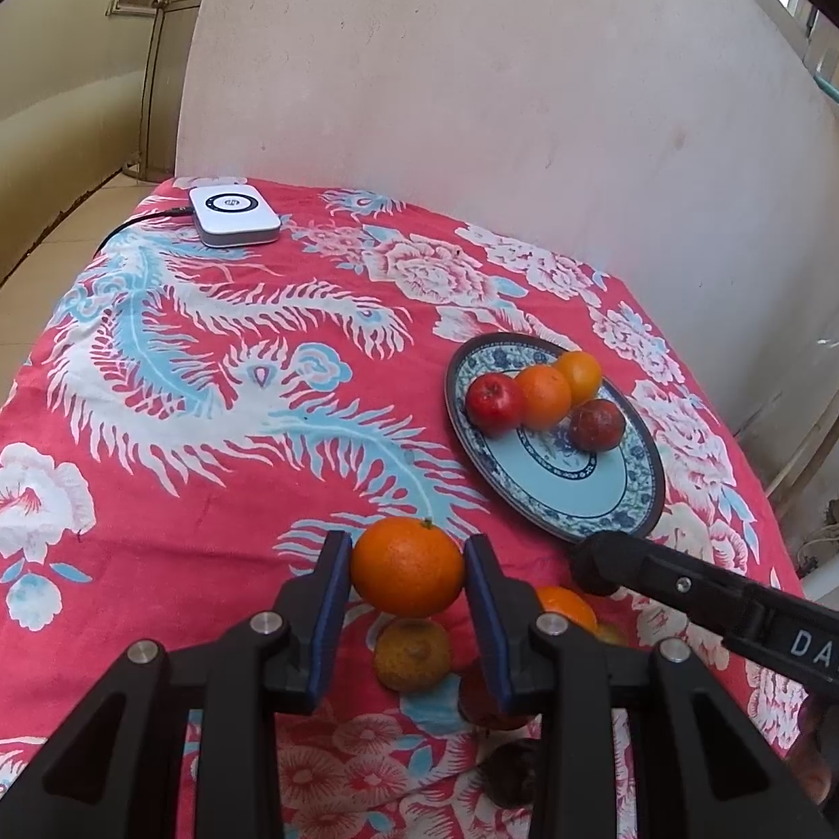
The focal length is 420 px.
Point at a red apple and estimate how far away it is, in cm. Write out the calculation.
Position in the image: (494, 397)
Endpoints: (482, 375), (507, 431)
Apparent size = sqrt((507 - 482)**2 + (431 - 375)**2) = 61 px
Actual size ~ 2.9 cm
Distance from the camera = focal length * actual size / apparent size = 420 * 2.9 / 61 = 20.0 cm
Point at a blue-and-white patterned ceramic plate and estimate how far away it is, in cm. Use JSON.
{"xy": [574, 492], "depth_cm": 20.3}
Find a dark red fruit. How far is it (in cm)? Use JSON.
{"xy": [596, 428], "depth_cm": 21.0}
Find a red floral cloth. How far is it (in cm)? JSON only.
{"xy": [204, 409], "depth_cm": 16.9}
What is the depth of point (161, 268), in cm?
22.0
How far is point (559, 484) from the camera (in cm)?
20.3
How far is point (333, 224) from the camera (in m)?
0.316
